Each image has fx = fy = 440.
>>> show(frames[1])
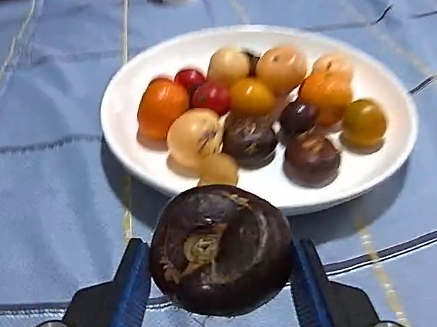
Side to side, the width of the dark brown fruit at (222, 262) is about 3.8 cm.
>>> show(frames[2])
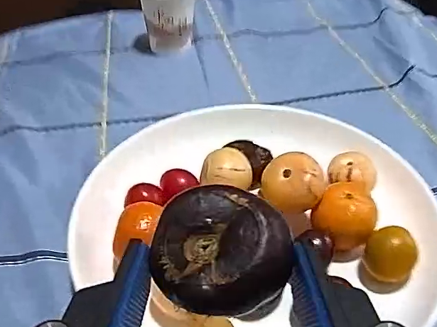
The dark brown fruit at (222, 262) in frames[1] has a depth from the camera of 10.9 cm.
